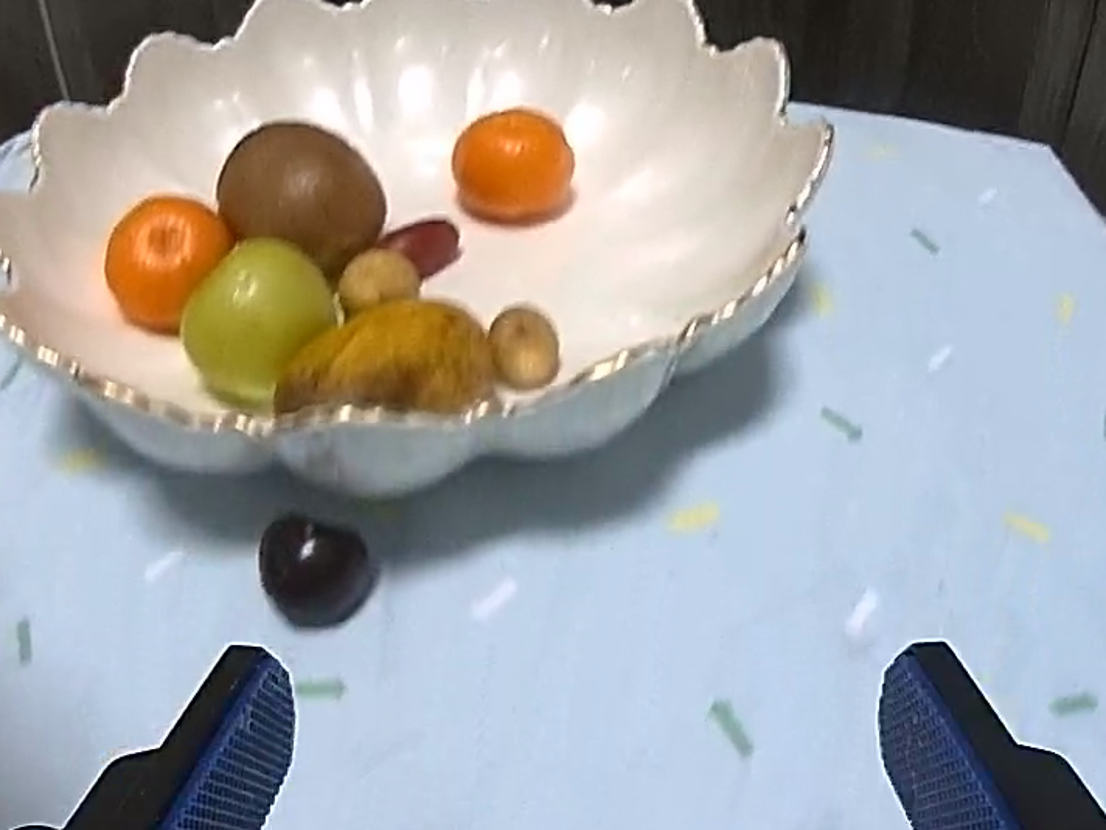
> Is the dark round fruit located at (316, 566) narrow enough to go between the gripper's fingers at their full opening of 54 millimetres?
Yes
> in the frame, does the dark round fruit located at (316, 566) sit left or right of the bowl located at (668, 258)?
Left
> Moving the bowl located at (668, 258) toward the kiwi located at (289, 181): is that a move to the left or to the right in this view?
Left
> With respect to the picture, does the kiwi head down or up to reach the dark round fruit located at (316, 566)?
Down
